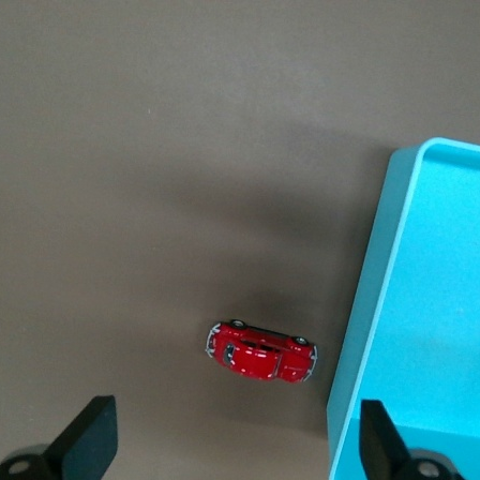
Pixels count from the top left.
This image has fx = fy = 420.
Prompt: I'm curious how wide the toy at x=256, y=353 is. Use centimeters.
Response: around 5.0 cm

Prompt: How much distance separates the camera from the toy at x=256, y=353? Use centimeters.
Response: around 41.2 cm

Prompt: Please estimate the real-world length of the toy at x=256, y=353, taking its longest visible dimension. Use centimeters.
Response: around 11.6 cm

